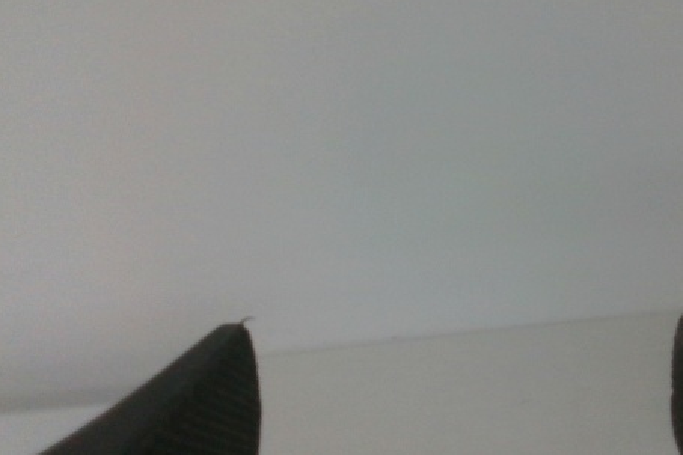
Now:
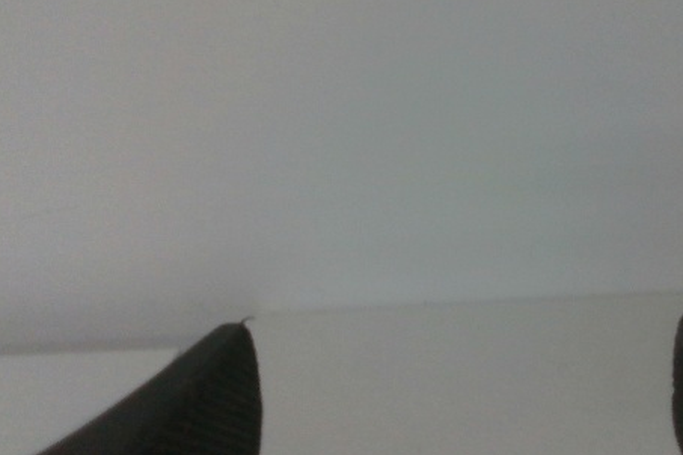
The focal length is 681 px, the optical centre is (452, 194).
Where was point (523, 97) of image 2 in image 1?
[478, 147]
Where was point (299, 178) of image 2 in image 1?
[264, 232]
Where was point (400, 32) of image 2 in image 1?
[356, 91]
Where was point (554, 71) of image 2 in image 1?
[505, 122]
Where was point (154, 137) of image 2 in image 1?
[119, 200]
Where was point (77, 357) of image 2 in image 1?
[55, 418]
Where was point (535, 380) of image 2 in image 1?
[499, 420]
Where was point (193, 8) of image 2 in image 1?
[152, 76]
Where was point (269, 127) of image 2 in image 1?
[232, 185]
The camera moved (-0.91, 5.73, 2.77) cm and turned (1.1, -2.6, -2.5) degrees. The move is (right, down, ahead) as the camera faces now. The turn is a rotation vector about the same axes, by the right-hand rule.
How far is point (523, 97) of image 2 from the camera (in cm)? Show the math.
Match in image 1: (478, 147)
Lens distortion: small
With the camera's turn undone = (478, 147) rotated by (-1.1, 2.6, 2.5) degrees = (511, 162)
Parallax in y = 162 - 97 = 65 px
Pixels from centre = 162 - 194 = -32 px
Depth = (focal length × move down - pixels from centre × move ahead) / parallax = (681 × 5.73 - (-32) × 2.77) / 65 = (3902.13 - (-88.64)) / 65 = 3990.77 / 65 = 61.4 cm
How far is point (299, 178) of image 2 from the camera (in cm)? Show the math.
Match in image 1: (264, 232)
Lens distortion: small
With the camera's turn undone = (264, 232) rotated by (-1.1, 2.6, 2.5) degrees = (295, 237)
Parallax in y = 237 - 178 = 59 px
Pixels from centre = 237 - 194 = 43 px
Depth = (focal length × move down - pixels from centre × move ahead) / parallax = (681 × 5.73 - 43 × 2.77) / 59 = (3902.13 - 119.11) / 59 = 3783.02 / 59 = 64.1 cm
